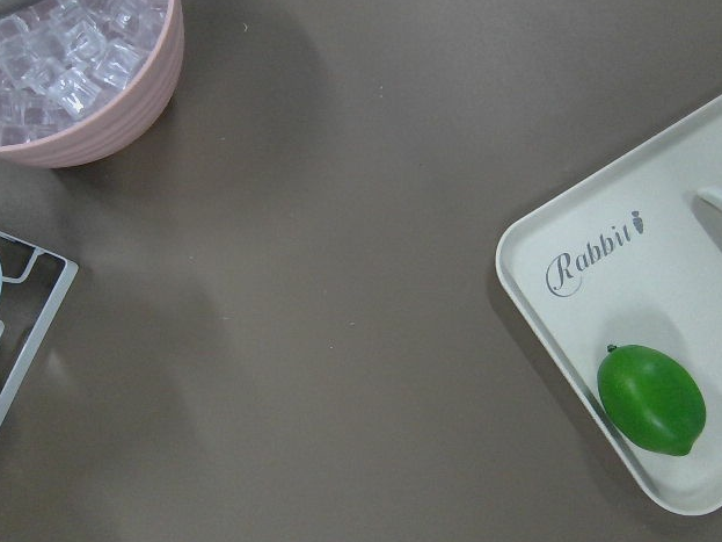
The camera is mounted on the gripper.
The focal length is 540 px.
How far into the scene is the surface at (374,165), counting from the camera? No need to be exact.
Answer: around 40 centimetres
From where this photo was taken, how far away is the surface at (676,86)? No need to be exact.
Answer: around 41 centimetres
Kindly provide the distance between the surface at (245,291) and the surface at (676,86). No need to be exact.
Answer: around 36 centimetres
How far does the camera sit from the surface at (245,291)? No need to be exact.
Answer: around 39 centimetres
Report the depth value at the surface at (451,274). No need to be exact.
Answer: around 38 centimetres
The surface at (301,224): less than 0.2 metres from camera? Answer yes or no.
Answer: no
